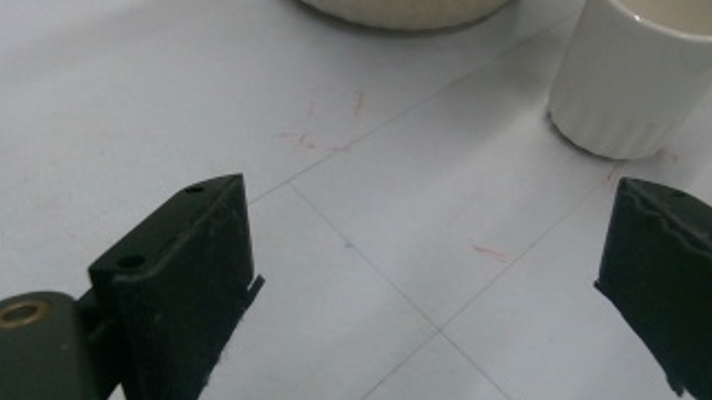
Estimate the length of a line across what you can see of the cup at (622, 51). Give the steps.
Physical span ≈ 5.9 cm
Edge pixels: (573, 31), (708, 87)
Span in pixels = √((708 - 573)² + (87 - 31)²) = 146 px
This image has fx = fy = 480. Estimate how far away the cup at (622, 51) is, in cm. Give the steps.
Depth = focal length · physical span / span in pixels = 480 · 5.9 / 146 = 19.4 cm
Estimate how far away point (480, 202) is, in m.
0.213
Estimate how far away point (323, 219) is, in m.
0.200
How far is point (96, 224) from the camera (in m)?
0.188
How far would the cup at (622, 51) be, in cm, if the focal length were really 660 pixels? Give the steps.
Depth = focal length · physical span / span in pixels = 660 · 5.9 / 146 = 26.7 cm
